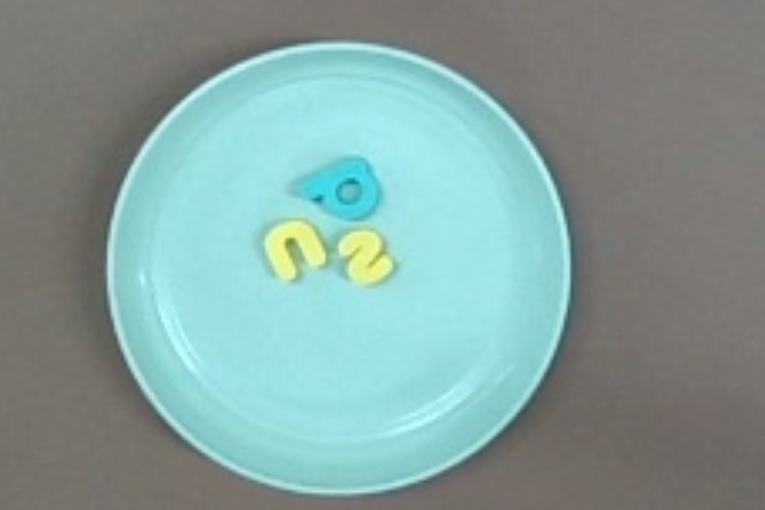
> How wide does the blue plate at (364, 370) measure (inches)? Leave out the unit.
7.8
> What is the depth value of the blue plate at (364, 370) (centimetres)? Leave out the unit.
58.6
